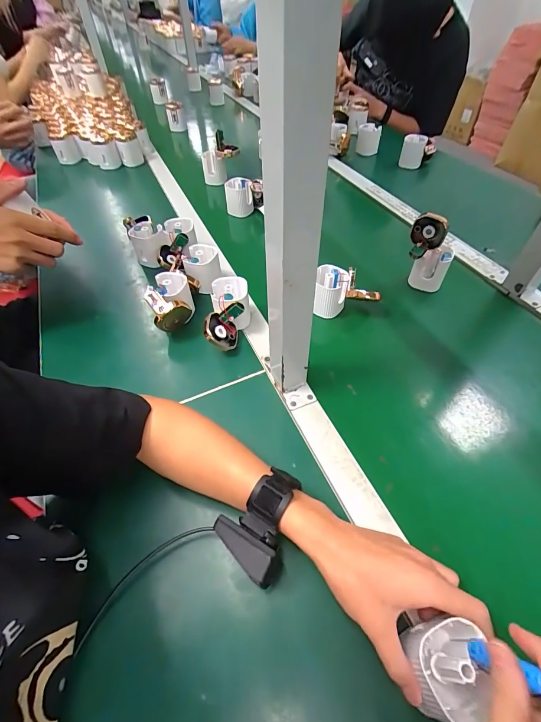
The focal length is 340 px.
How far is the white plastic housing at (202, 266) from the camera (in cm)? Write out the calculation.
Edges: (202, 243), (203, 294)
Physical span ≈ 8.7 cm
Span in the image = √((203 − 202)² + (294 − 243)²) = 51 px
Distance from the camera = focal length × physical span ÷ span in the image = 340 × 8.7 ÷ 51 = 58.0 cm
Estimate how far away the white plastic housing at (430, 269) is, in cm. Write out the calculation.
Edges: (443, 245), (422, 291)
Physical span ≈ 8.5 cm
Span in the image = √((443 − 422)² + (291 − 245)²) = 51 px
Distance from the camera = focal length × physical span ÷ span in the image = 340 × 8.5 ÷ 51 = 56.7 cm
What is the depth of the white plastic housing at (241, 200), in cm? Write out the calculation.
Edges: (236, 177), (241, 218)
Physical span ≈ 9.3 cm
Span in the image = √((241 − 236)² + (218 − 177)²) = 41 px
Distance from the camera = focal length × physical span ÷ span in the image = 340 × 9.3 ÷ 41 = 77.1 cm
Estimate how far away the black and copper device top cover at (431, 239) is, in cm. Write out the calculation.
Edges: (421, 214), (421, 257)
Physical span ≈ 6.9 cm
Span in the image = 257 − 214 = 43 px
Distance from the camera = focal length × physical span ÷ span in the image = 340 × 6.9 ÷ 43 = 54.6 cm
